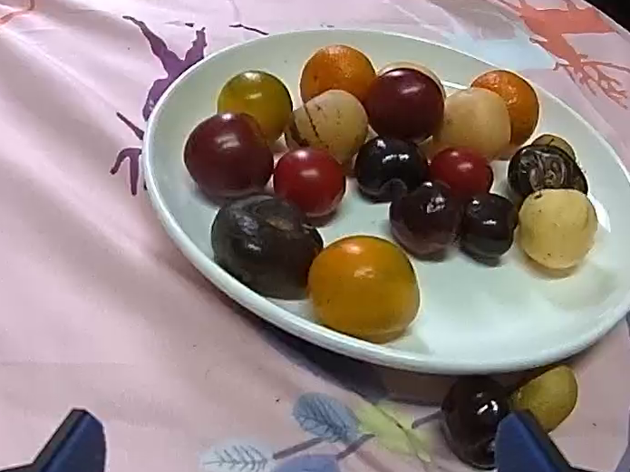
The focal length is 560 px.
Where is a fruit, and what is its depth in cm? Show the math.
Pixel: (361, 278)
Endpoints: (309, 270), (419, 302)
Apparent size = √((419 - 309)² + (302 - 270)²) = 115 px
Physical size ≈ 4.2 cm
Depth = focal length · physical size / apparent size = 560 · 4.2 / 115 = 20.5 cm
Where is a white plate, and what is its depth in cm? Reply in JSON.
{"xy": [481, 319], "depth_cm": 22.6}
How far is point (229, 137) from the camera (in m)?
0.237
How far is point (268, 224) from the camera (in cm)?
21.2
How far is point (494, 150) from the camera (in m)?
0.273
